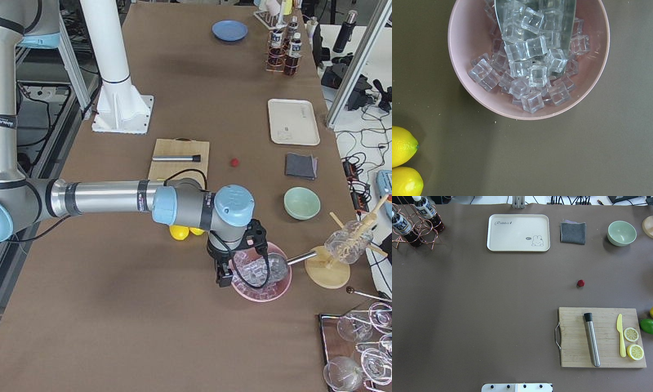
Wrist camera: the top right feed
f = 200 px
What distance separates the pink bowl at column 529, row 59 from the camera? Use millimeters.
263 mm
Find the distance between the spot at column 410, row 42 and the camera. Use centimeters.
34.8 cm
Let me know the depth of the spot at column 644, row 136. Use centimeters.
35.3 cm
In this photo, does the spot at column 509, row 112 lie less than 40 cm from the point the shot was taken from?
yes
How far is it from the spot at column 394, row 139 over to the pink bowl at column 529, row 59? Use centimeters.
24.3 cm
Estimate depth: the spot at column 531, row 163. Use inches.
14.2 in
